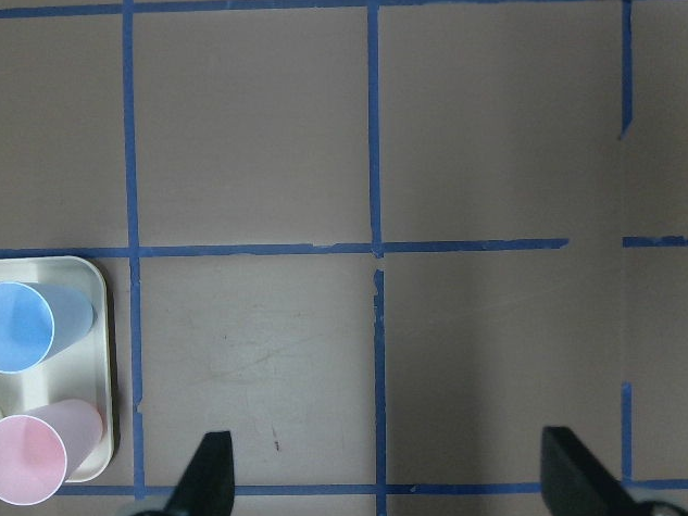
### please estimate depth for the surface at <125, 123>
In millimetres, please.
494 mm.

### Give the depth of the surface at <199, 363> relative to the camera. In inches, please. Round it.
20 in.

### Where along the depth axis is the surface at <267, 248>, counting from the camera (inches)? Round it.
19 in.

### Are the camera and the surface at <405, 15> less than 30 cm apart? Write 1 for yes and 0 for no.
0

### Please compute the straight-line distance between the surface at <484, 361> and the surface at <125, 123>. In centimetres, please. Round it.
42 cm.

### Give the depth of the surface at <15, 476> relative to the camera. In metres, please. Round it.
0.44 m.

